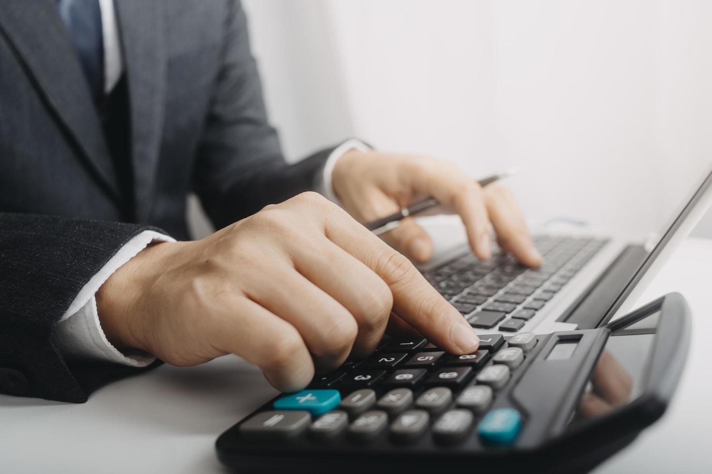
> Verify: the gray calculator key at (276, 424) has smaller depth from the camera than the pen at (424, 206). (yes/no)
yes
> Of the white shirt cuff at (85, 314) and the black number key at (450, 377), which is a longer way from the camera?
the white shirt cuff
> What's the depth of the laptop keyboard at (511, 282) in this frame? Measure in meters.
0.540 m
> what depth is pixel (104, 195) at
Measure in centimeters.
71.2 cm
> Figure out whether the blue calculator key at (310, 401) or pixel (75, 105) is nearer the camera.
the blue calculator key at (310, 401)
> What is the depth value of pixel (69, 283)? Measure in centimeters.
39.7 cm
